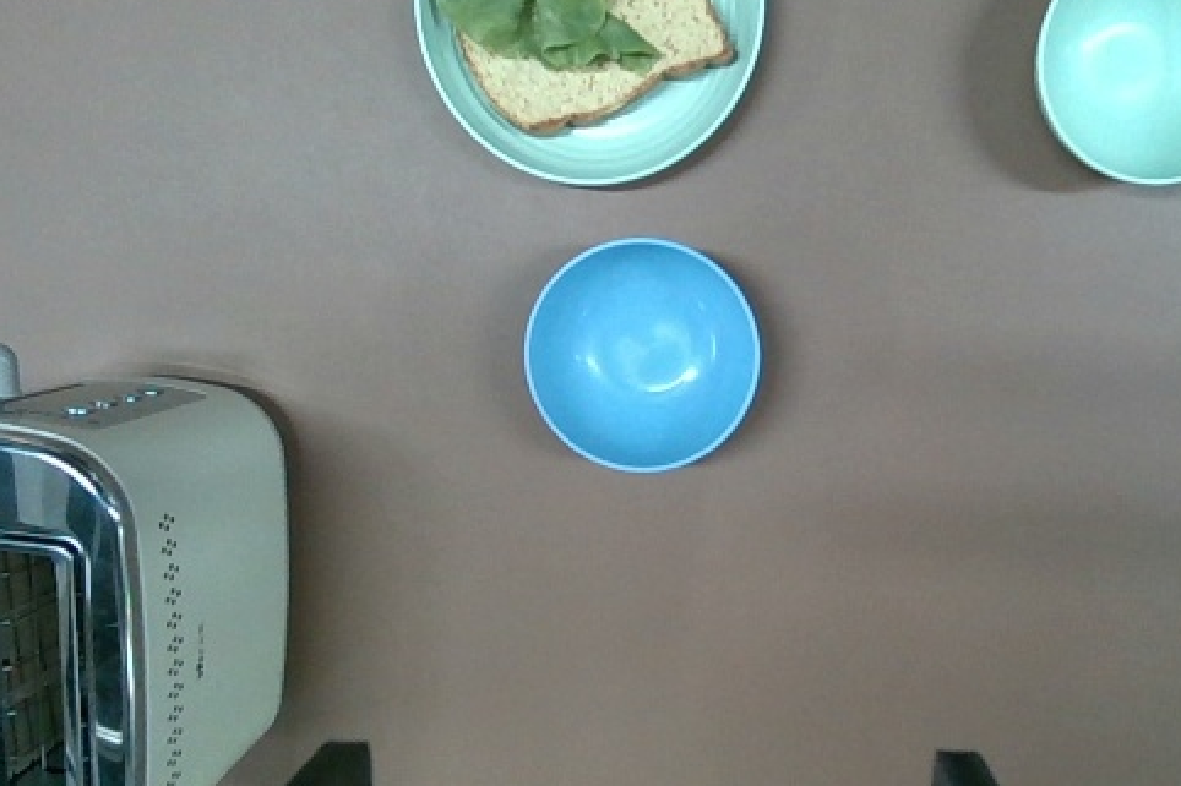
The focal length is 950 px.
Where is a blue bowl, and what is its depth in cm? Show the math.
Location: (643, 336)
Edge pixels: (525, 355), (758, 355)
Size in pixels = 758 - 525 = 233 px
Physical size ≈ 13.6 cm
Depth = focal length · physical size / size in pixels = 950 · 13.6 / 233 = 55.5 cm
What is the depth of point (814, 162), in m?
0.570
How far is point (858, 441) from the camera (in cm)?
60.3
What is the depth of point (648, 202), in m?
0.579
